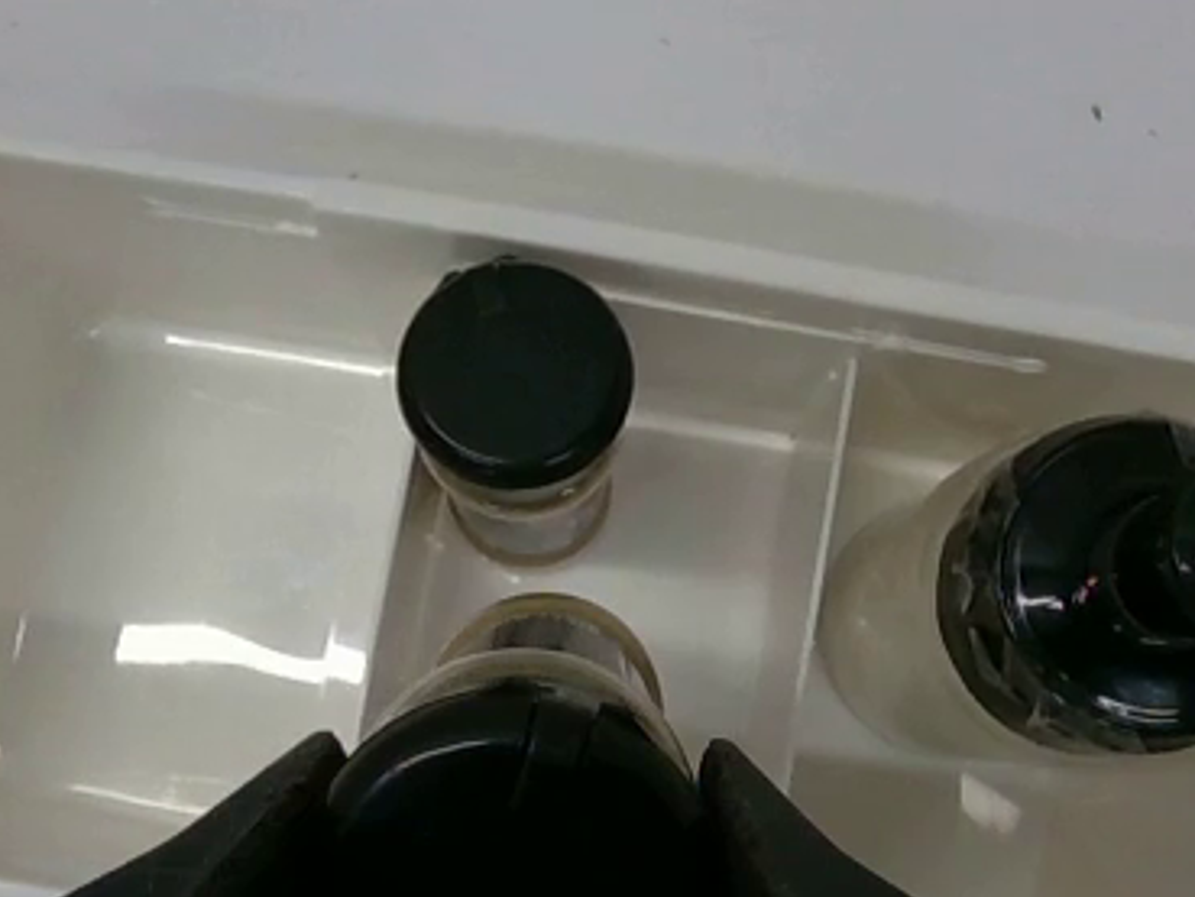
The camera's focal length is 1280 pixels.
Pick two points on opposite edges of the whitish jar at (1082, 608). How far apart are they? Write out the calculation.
True span ≈ 5.5 cm
Opposite edges: (1074, 425), (1090, 751)
Span in pixels = sqrt((1090 - 1074)^2 + (751 - 425)^2) = 326 px
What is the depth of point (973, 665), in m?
0.22
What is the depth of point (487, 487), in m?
0.22
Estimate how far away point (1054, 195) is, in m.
0.33
